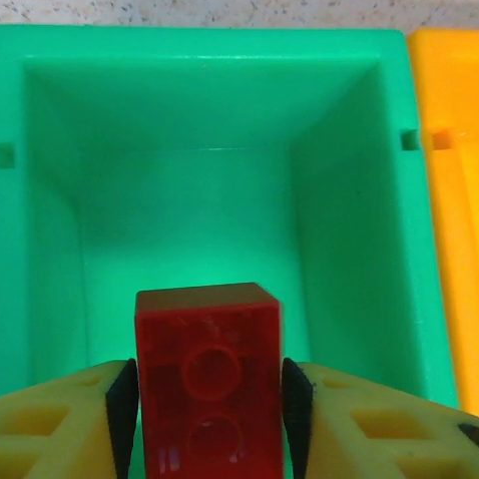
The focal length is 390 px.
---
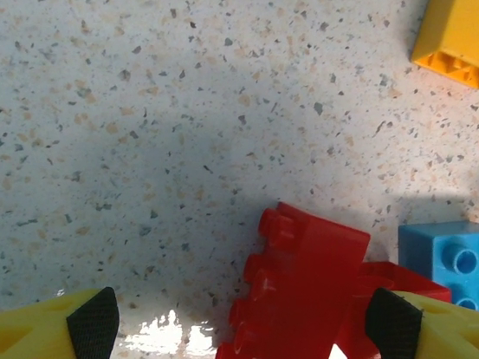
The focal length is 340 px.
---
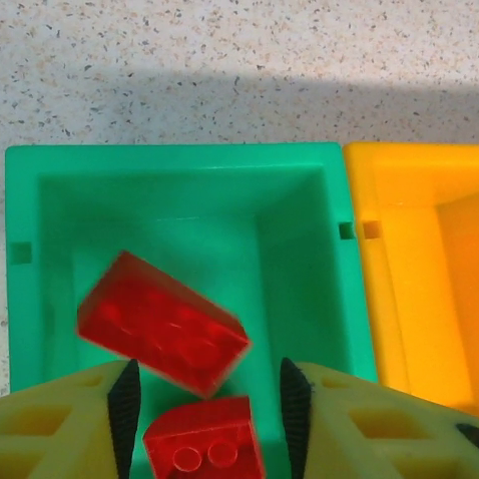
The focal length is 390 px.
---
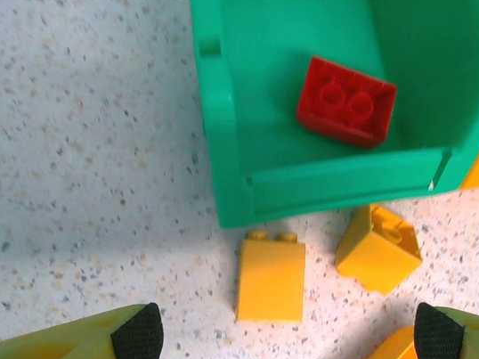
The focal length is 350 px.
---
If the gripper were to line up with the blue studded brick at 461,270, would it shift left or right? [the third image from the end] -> right
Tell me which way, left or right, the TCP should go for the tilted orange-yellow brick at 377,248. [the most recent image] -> right
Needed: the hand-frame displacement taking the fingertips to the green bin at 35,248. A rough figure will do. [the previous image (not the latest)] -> 55 mm left, 14 mm up, 38 mm forward
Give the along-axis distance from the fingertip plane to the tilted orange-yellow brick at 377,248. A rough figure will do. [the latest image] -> 70 mm
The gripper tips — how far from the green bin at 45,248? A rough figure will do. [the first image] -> 61 mm
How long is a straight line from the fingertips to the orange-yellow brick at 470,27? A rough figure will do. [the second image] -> 115 mm
